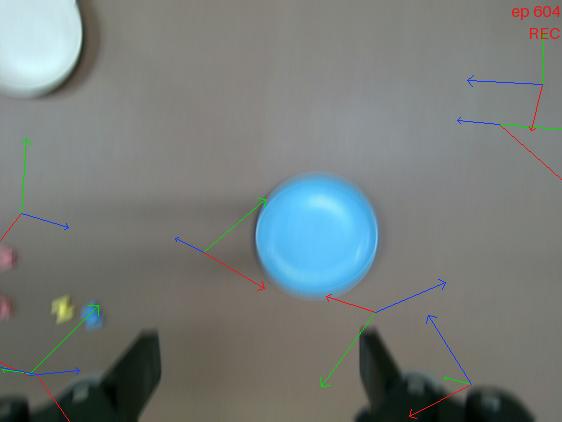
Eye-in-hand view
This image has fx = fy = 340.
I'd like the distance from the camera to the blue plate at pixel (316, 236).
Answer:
57.0 centimetres
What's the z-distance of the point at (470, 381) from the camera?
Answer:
59.7 centimetres
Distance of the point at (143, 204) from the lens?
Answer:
58.4 centimetres
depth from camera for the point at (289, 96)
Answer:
54.8 centimetres
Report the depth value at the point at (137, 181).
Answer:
57.9 centimetres
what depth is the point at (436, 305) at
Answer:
58.1 centimetres
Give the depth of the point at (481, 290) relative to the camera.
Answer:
57.4 centimetres
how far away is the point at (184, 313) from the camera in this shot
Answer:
60.7 centimetres
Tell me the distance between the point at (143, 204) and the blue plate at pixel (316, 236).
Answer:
30.2 centimetres
